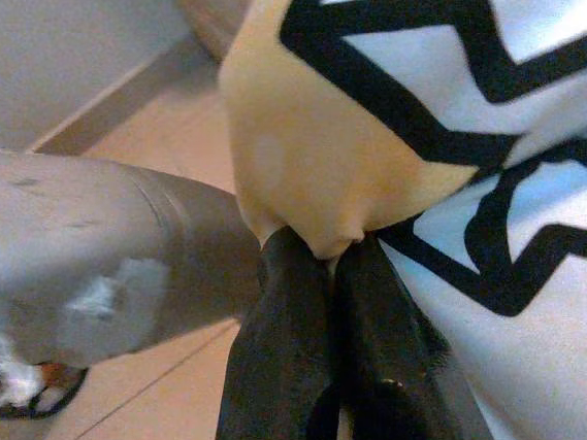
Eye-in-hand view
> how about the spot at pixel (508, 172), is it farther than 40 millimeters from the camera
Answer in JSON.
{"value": true}
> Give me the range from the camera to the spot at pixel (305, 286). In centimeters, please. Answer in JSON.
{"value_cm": 6.9}
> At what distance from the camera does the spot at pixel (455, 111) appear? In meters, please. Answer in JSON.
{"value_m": 0.062}
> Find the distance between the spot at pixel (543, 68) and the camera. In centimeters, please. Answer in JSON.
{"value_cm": 6.6}
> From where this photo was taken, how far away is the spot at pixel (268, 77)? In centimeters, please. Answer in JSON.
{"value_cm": 6.7}
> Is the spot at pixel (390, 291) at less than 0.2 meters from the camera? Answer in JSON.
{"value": true}
